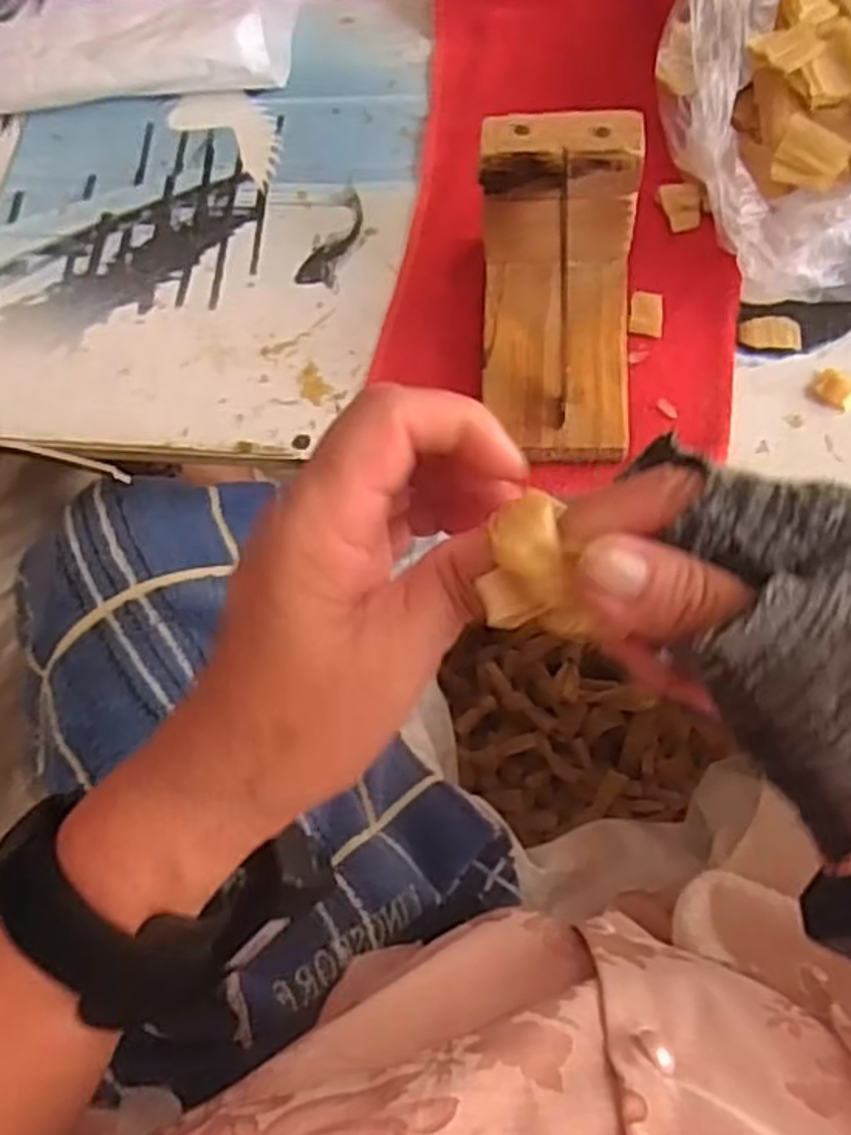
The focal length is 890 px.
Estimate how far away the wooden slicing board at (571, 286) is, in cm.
34.2
